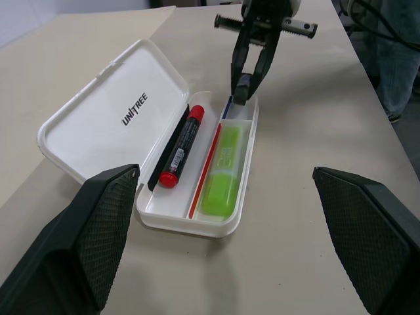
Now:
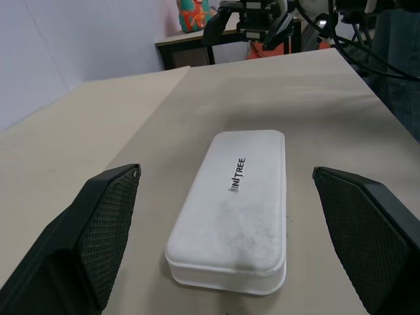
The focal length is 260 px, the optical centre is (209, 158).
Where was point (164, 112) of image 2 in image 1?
hidden
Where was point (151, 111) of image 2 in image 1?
hidden
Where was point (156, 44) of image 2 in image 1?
out of view
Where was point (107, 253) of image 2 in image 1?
on the gripper
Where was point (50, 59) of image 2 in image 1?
out of view
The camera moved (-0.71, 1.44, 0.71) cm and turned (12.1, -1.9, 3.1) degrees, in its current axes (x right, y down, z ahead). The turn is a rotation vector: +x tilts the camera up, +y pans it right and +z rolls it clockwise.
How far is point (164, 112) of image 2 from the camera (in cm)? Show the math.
Same point in image 1: hidden, so can't triangulate
Depth by eye ≈ 50.7 cm
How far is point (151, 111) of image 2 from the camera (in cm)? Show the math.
Same point in image 1: hidden, so can't triangulate
Depth by eye ≈ 52.4 cm
